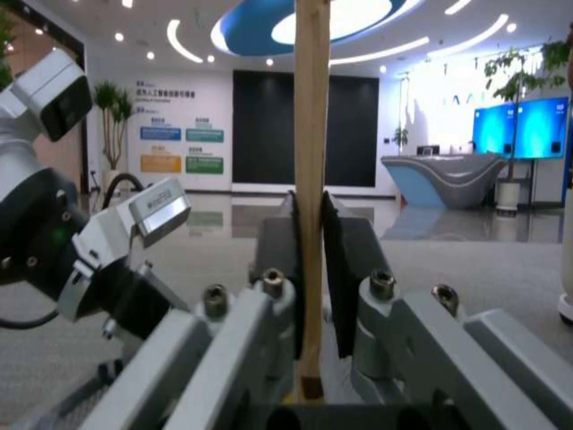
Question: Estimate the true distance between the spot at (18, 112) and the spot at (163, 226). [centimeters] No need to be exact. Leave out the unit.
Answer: 11

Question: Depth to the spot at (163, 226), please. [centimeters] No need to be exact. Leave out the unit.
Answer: 21

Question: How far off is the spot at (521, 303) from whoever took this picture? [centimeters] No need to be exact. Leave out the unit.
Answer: 149

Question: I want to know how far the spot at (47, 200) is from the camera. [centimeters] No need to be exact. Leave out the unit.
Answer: 19

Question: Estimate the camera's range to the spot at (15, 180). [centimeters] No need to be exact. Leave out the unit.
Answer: 18

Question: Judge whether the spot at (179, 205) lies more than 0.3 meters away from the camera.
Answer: No.

